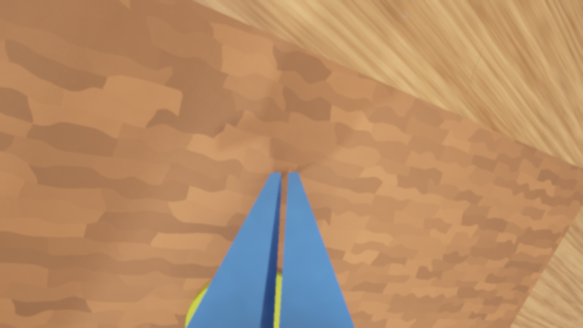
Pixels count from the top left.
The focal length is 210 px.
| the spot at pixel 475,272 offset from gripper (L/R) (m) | 0.210 to the right |
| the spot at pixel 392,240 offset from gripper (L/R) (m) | 0.095 to the right |
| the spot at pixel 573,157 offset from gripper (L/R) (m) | 0.309 to the right |
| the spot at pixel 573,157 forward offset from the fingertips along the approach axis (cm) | 8.6 |
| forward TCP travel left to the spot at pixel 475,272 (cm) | 1.4 |
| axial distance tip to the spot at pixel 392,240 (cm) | 0.6 |
